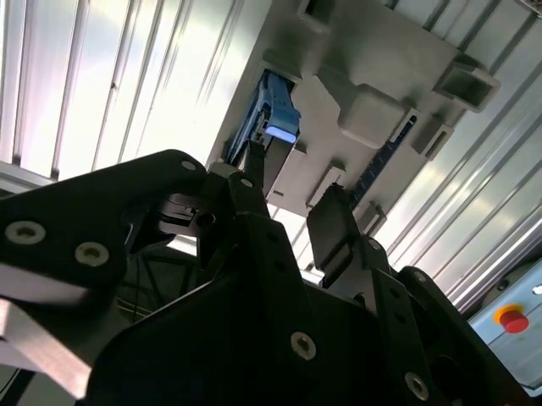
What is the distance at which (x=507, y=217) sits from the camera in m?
0.40

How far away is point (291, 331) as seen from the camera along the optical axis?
0.07 m

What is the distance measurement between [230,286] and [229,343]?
16mm

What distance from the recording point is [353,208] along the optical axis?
0.35 metres

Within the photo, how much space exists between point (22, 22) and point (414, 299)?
14.73 inches

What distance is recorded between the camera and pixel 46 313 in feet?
0.20

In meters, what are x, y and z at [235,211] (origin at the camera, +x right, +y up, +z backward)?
(-0.010, -0.003, -0.098)

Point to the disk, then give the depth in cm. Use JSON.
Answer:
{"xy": [274, 123], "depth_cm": 17.5}

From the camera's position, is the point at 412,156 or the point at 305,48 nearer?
the point at 305,48

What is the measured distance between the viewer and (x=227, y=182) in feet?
0.37

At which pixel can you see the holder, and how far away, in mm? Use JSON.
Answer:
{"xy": [381, 60], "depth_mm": 304}

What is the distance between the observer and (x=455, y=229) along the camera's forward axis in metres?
0.41

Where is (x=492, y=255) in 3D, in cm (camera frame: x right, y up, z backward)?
(28.9, -7.1, -43.1)

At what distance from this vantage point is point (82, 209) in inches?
2.87

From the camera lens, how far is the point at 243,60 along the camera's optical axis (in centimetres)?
31.0

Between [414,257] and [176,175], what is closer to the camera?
[176,175]

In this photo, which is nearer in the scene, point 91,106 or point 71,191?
point 71,191

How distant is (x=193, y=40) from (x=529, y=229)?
1.459 ft

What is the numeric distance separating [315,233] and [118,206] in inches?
3.47
